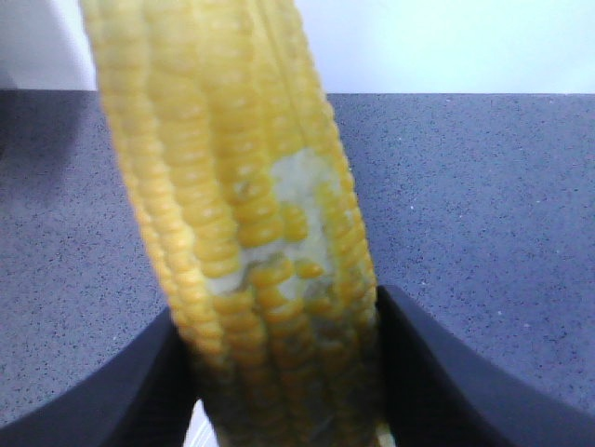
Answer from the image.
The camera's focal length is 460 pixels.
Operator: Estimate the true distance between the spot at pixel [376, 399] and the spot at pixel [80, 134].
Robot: The spot at pixel [376, 399] and the spot at pixel [80, 134] sit about 549 mm from each other.
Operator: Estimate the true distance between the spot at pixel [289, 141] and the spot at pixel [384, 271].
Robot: The spot at pixel [289, 141] and the spot at pixel [384, 271] sit about 384 mm from each other.
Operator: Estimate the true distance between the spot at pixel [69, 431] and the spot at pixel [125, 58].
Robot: The spot at pixel [69, 431] and the spot at pixel [125, 58] sit about 58 mm from each other.
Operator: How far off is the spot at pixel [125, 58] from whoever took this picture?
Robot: The spot at pixel [125, 58] lies at roughly 79 mm from the camera.
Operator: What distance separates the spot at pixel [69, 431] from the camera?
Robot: The camera is separated from the spot at pixel [69, 431] by 64 mm.
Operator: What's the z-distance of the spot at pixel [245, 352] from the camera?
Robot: The image puts the spot at pixel [245, 352] at a depth of 95 mm.
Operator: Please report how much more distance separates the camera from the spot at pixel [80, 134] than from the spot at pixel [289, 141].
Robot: The offset in depth of the spot at pixel [80, 134] relative to the spot at pixel [289, 141] is 480 mm.
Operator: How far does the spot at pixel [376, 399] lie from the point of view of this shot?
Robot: As far as I can tell, the spot at pixel [376, 399] is 107 mm from the camera.
